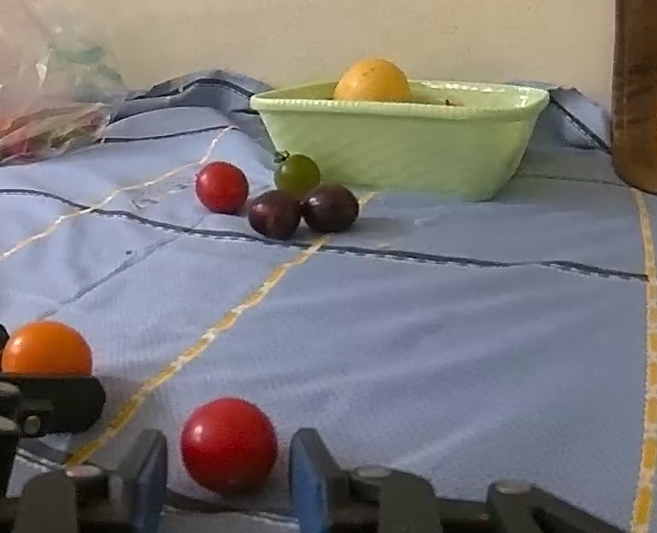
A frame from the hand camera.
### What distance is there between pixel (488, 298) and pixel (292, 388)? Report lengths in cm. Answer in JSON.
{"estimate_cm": 9}

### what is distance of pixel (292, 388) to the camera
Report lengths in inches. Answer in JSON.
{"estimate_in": 8}

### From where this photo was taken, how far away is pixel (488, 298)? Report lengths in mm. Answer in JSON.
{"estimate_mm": 251}

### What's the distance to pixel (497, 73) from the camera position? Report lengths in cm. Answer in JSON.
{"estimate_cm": 52}

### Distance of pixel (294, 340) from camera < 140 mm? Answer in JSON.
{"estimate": false}

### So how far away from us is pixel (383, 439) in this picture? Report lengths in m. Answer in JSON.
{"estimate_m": 0.18}

